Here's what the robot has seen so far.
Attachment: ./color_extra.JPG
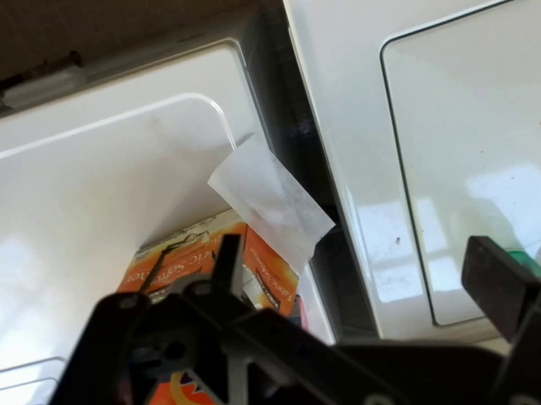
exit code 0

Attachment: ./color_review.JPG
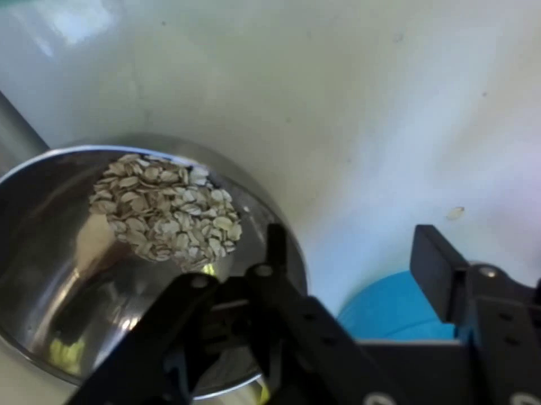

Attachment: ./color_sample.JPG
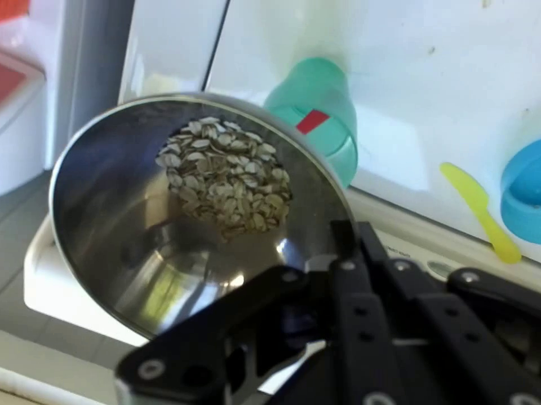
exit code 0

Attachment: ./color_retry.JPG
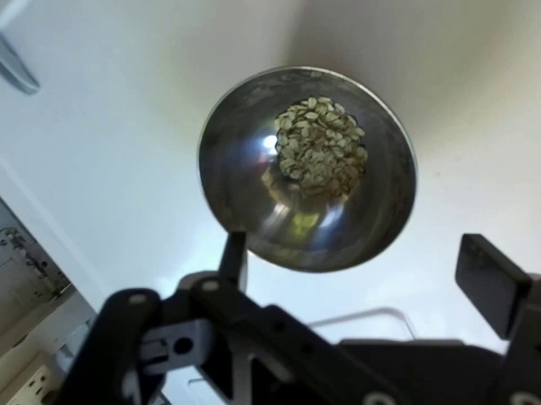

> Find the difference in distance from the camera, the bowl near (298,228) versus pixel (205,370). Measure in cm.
14.2
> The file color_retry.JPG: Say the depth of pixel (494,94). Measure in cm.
22.6
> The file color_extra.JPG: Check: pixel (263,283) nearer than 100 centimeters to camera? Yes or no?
Yes
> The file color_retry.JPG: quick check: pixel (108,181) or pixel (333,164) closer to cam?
pixel (333,164)
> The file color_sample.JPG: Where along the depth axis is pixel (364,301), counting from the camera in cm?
10.1
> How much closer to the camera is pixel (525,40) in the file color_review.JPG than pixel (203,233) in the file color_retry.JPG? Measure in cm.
17.7
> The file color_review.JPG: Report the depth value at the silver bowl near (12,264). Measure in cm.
16.8
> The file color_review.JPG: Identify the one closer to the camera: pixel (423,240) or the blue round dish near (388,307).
pixel (423,240)
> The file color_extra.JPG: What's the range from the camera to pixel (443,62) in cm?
44.8
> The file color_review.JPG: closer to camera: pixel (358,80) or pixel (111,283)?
pixel (358,80)
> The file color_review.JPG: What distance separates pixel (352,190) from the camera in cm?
19.8
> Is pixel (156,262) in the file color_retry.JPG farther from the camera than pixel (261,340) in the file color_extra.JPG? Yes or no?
Yes
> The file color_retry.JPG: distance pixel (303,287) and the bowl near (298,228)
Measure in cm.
9.4
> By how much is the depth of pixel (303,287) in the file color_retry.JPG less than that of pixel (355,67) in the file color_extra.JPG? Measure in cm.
12.0
